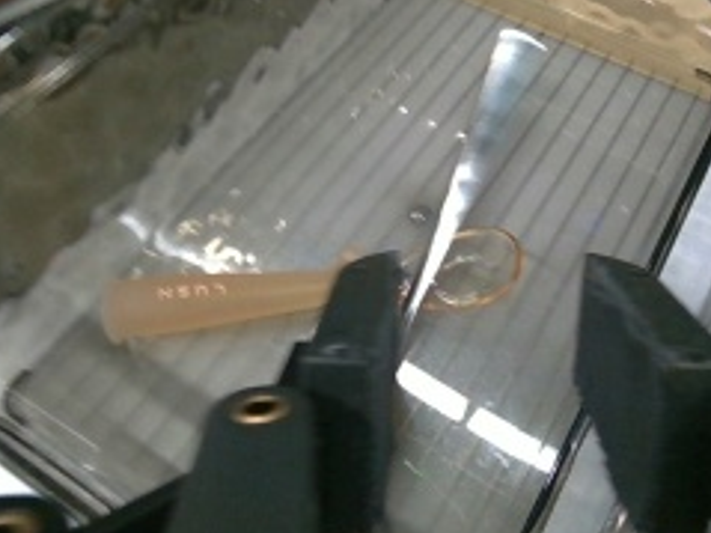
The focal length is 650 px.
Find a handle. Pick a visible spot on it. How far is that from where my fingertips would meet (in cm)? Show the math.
Where the fingertips would meet: pixel (475, 293), depth ≈ 11.2 cm
Handle: pixel (191, 302), depth ≈ 19.8 cm
Forward = object depth - fingertip depth = 19.8 - 11.2 = 8.6 cm
Right of the fingertips ≈ -8.0 cm
Down from the fingertips ≈ 0.8 cm
Total distance = sqrt(forward^2 + right^2 + down^2) = sqrt(8.6^2 + (-8.0)^2 + 0.8^2) = 11.8 cm
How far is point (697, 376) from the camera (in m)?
0.071
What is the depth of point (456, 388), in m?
0.196
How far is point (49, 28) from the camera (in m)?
0.180
